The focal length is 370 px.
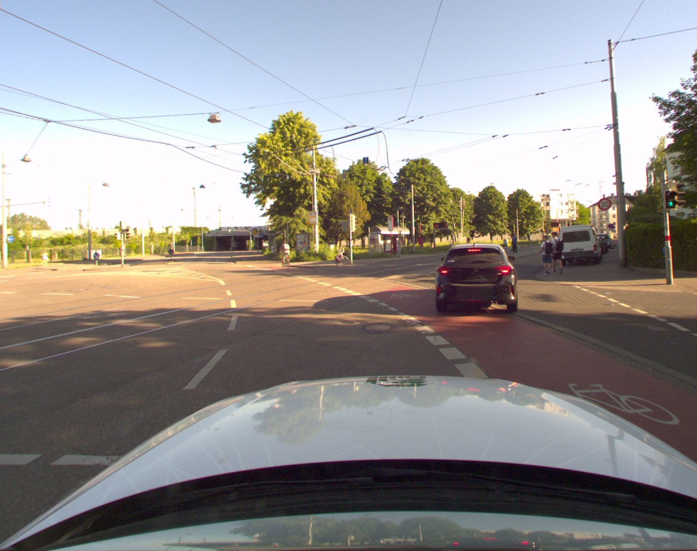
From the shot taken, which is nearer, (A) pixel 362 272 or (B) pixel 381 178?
(A) pixel 362 272

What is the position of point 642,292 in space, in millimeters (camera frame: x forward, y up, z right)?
(9377, -497, 8208)

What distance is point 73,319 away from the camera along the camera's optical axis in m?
9.32

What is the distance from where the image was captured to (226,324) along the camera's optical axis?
25.3ft

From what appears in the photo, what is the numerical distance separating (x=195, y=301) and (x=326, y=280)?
5.72 meters

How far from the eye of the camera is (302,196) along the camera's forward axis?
41.7 m

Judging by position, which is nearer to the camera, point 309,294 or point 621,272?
point 309,294

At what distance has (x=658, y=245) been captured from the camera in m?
12.4

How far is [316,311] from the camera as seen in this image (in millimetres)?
8691

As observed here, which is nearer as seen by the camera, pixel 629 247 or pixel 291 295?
pixel 291 295

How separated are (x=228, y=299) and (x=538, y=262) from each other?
60.0 ft

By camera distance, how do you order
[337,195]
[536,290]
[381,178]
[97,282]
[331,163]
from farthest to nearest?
[381,178]
[337,195]
[331,163]
[97,282]
[536,290]

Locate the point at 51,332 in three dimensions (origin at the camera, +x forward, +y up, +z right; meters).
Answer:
(7.93, -1.03, -5.63)

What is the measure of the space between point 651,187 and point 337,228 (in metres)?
48.6

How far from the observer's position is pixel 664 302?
25.5ft

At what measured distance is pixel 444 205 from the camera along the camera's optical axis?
5129 cm

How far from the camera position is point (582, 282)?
39.3 ft

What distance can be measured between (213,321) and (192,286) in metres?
7.83

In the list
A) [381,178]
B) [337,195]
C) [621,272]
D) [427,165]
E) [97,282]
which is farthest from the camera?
[381,178]

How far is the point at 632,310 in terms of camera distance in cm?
700

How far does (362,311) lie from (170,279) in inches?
546

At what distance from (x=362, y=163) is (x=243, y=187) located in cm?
2638

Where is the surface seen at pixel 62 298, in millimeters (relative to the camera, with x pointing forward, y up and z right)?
(12952, -625, -8965)
